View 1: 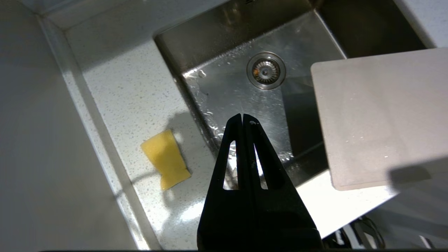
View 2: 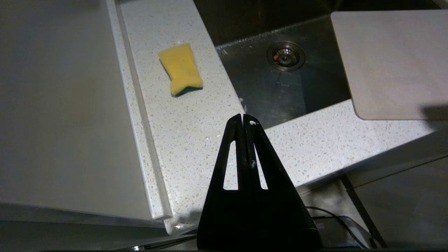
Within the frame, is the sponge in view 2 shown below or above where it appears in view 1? above
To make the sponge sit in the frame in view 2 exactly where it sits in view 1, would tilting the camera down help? no
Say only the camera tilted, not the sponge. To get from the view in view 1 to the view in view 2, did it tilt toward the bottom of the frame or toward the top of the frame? toward the bottom of the frame
